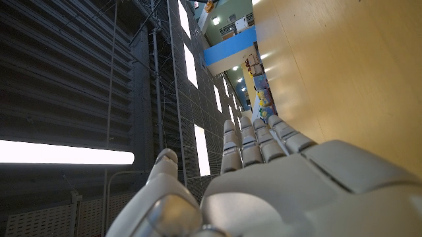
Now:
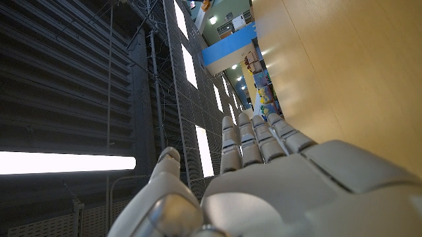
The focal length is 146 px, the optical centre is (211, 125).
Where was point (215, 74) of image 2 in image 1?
[216, 74]
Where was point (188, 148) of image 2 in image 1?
[186, 147]
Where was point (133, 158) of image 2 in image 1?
[131, 154]
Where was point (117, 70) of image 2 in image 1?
[119, 66]
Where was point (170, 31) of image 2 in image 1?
[173, 30]
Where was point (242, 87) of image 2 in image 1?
[243, 89]
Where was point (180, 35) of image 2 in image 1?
[183, 35]
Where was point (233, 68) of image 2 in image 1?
[234, 69]
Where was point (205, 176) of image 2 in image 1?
[202, 174]
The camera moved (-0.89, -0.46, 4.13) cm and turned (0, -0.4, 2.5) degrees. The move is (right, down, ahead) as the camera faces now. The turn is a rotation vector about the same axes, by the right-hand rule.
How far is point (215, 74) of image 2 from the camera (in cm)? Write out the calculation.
Match in image 1: (216, 74)
Lens distortion: small
Corrected for the turn = (216, 74) rotated by (0, 0.4, -2.5) degrees = (215, 74)
Disparity in x = 215 − 215 = 0 px, too small to triangulate
Depth by eye ≈ 713.0 cm
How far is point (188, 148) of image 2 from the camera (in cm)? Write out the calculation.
Match in image 1: (186, 147)
Lens distortion: small
Corrected for the turn = (186, 147) rotated by (0, 0.4, -2.5) degrees = (188, 148)
Disparity in x = 188 − 188 = 0 px, too small to triangulate
Depth by eye ≈ 327.8 cm
